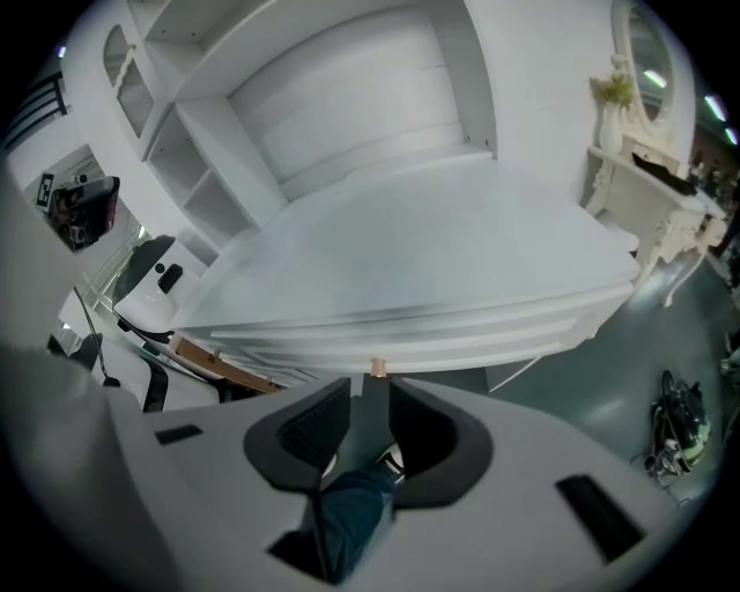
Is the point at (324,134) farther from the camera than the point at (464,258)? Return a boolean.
true

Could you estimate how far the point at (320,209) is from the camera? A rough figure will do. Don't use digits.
thirty-nine centimetres

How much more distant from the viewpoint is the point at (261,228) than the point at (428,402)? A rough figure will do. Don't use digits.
forty-three centimetres

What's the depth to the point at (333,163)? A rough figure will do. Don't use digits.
fifty-two centimetres

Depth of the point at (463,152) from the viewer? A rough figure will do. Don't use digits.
thirty-three centimetres

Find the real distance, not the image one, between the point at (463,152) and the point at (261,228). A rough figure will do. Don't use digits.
sixty-three centimetres

